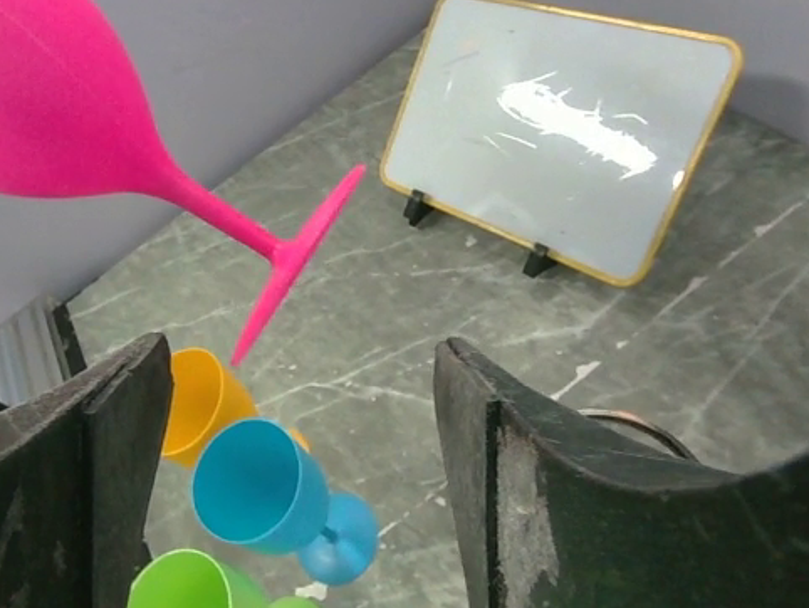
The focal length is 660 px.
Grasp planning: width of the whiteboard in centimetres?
20.9 cm
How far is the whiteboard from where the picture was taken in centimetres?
59.9 cm
